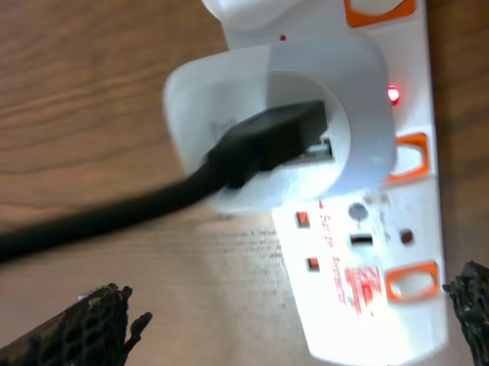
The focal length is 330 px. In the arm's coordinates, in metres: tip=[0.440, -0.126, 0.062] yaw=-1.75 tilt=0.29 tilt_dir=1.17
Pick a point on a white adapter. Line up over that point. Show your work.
White adapter: at (236, 82)
Spot straight below the gripper: (309, 227)
Offset right in the picture ~ -0.014 m
Offset up in the picture ~ 0.059 m
Picture right, in the arm's axes = (cos(yaw), sin(yaw)) = (cos(-1.75), sin(-1.75)) = (-0.178, -0.984)
Picture up, in the arm's axes = (-sin(yaw), cos(yaw)) = (0.984, -0.178)
Move = offset right * picture right + offset up * picture up = -0.014 * (-0.178, -0.984) + 0.059 * (0.984, -0.178) = (0.061, 0.003) m
New position = tip + move = (0.440, -0.126) + (0.061, 0.003) = (0.501, -0.123) m
Length of the move = sqrt(0.061**2 + 0.003**2) = 0.061 m
Lined up before moving (within 0.02 m)? 0.061 >= 0.02, so no
